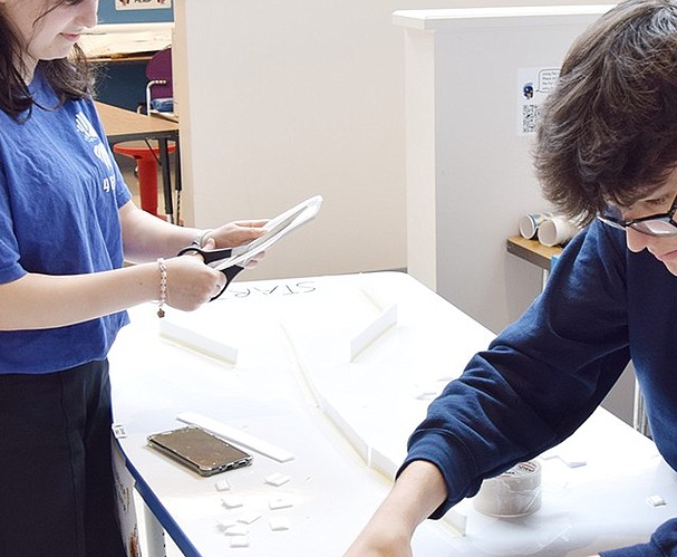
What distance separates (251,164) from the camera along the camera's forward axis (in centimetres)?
434

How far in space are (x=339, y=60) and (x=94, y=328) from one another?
279 centimetres

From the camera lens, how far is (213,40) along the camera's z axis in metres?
4.21

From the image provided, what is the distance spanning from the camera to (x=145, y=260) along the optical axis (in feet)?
7.03

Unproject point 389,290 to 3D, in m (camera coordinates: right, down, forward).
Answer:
(0.09, 0.02, 2.44)

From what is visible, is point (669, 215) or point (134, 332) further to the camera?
point (134, 332)

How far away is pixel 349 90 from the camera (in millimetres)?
4430

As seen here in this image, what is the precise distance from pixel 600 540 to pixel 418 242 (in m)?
2.02

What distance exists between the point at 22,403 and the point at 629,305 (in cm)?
76

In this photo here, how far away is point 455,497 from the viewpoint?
1.45 m

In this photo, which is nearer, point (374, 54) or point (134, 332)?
point (134, 332)

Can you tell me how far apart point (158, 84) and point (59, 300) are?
587cm

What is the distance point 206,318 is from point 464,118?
1141mm

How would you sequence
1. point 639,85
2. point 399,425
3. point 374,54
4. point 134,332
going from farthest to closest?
point 374,54 > point 134,332 > point 399,425 > point 639,85

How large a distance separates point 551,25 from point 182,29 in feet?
4.51

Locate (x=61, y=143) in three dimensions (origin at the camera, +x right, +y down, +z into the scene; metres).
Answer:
(-0.36, -0.17, 1.77)

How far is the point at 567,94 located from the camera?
1291 millimetres

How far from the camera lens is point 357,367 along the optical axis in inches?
81.3

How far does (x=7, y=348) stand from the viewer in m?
1.66

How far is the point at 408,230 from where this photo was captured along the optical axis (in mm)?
3462

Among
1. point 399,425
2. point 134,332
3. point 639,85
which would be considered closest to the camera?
point 639,85

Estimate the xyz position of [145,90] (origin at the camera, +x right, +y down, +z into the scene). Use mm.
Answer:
(-1233, -1200, 8717)

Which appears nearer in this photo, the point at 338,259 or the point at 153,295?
the point at 153,295
